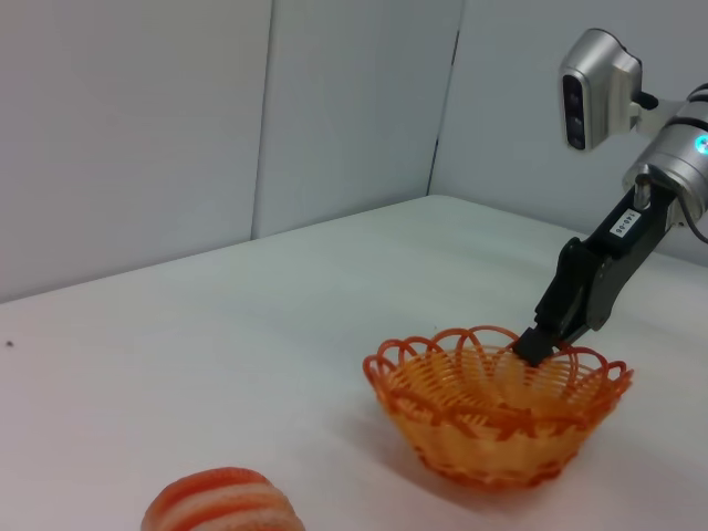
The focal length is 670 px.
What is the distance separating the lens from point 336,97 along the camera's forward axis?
2.254 ft

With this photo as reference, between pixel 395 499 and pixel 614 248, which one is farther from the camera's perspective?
pixel 614 248

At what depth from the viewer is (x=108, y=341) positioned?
429mm

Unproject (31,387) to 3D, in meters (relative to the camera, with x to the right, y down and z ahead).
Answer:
(-0.171, 0.065, 0.370)

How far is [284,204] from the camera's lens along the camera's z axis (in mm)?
674

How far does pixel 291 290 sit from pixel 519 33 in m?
0.491

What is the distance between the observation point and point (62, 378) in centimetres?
38.2

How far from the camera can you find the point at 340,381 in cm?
42.2

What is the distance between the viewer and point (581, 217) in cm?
85.1

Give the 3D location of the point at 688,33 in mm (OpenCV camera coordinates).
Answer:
(370, -254, 735)

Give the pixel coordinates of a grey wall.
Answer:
[222,122]

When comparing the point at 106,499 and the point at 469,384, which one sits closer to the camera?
the point at 106,499

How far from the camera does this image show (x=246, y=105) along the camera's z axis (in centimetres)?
57.9

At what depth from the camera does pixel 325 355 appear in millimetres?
451

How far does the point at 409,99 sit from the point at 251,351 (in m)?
0.475

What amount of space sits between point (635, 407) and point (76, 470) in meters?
0.340

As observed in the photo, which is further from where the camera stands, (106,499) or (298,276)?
(298,276)

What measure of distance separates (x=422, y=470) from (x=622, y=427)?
0.490 ft
